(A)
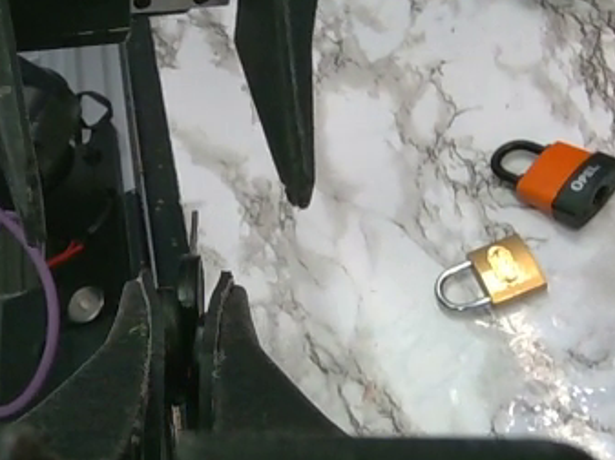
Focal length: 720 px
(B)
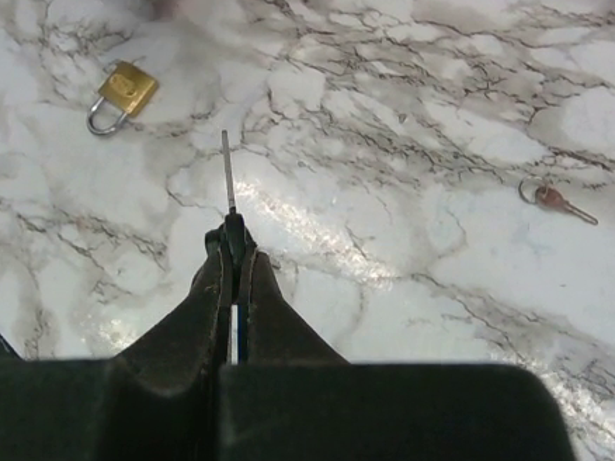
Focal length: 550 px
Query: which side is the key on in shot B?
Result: right
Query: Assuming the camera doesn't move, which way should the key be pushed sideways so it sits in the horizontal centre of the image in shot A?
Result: right
